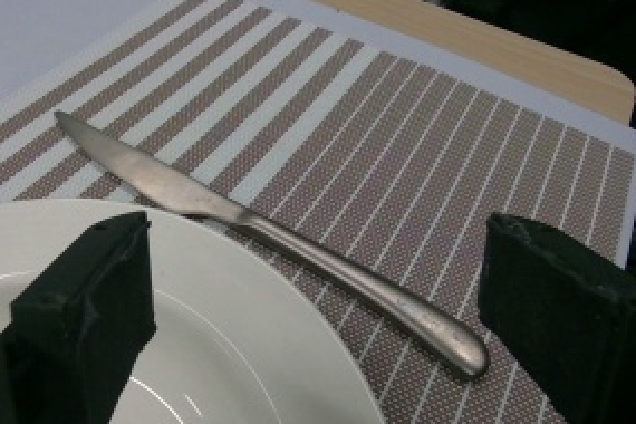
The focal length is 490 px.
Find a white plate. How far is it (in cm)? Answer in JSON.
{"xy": [246, 405], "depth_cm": 14.5}
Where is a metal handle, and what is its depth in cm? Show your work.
Pixel: (442, 333)
Endpoints: (251, 213), (488, 365)
Size in the image = √((488 − 251)² + (365 − 213)²) = 282 px
Physical size ≈ 11.0 cm
Depth = focal length × physical size / size in the image = 490 × 11.0 / 282 = 19.1 cm
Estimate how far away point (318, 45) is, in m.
0.303
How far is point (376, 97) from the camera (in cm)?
27.5
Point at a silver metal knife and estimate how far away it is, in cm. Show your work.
Pixel: (157, 181)
Endpoints: (58, 122), (487, 362)
Size in the image = √((487 − 58)² + (362 − 122)²) = 492 px
Physical size ≈ 22.4 cm
Depth = focal length × physical size / size in the image = 490 × 22.4 / 492 = 22.3 cm
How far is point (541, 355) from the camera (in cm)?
8.0
